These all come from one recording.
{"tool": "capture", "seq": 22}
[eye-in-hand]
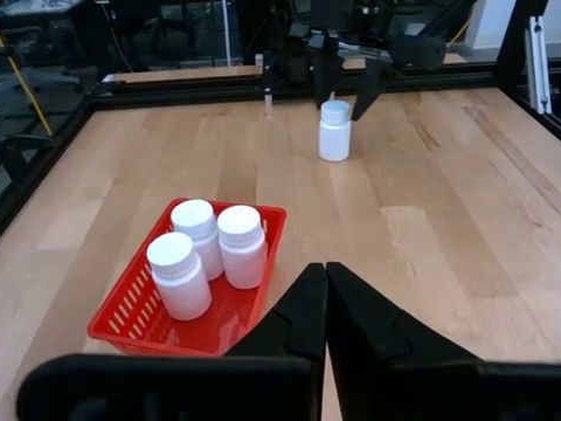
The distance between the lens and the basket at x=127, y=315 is 29.3 cm.
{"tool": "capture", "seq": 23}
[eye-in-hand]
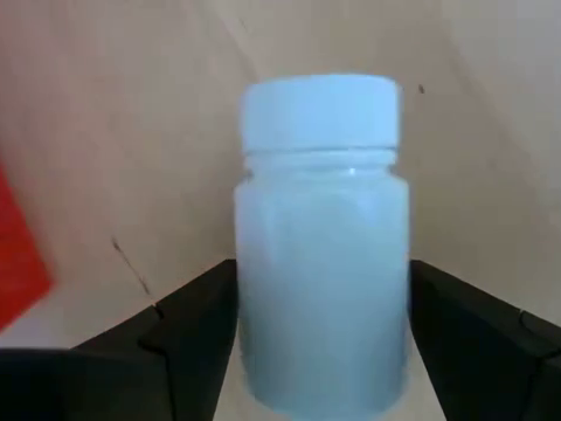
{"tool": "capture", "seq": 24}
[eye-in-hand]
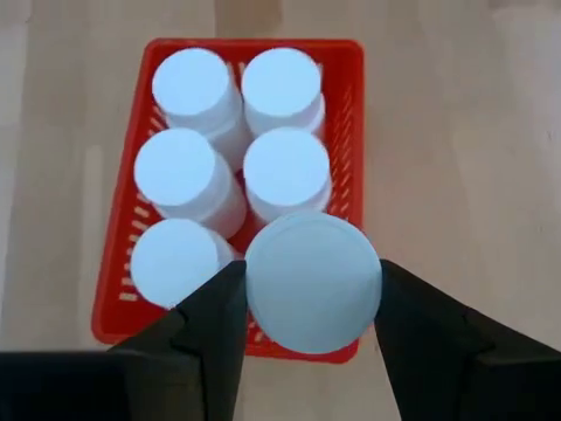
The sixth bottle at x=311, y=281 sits 10.1 cm from the camera.
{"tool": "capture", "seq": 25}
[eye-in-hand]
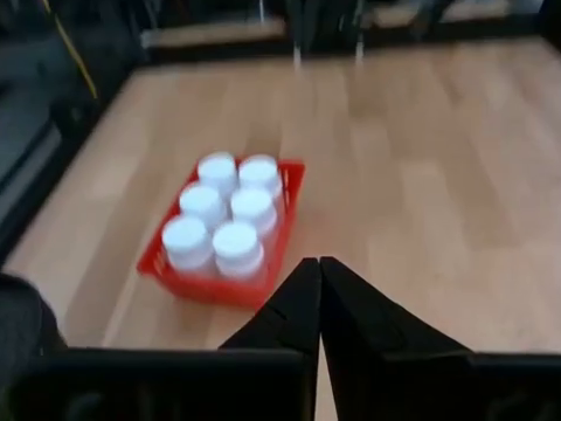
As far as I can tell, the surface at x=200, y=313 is 33.7 cm from the camera.
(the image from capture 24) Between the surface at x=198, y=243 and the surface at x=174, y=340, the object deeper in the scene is the surface at x=198, y=243.
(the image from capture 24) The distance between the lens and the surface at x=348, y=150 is 18.2 cm.
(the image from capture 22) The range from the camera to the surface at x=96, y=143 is 58.2 cm.
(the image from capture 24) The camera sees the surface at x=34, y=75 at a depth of 27.3 cm.
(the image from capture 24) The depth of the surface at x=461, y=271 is 21.0 cm.
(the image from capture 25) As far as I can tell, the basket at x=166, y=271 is 32.2 cm from the camera.
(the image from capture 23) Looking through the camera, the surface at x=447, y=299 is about 8.1 cm away.
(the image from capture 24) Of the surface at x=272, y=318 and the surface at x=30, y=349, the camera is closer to the surface at x=272, y=318.
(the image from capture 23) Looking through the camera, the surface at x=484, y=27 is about 10.6 cm away.
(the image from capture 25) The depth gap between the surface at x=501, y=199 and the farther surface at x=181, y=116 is 18.8 cm.
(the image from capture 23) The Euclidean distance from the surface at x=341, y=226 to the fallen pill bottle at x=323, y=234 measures 0.4 cm.
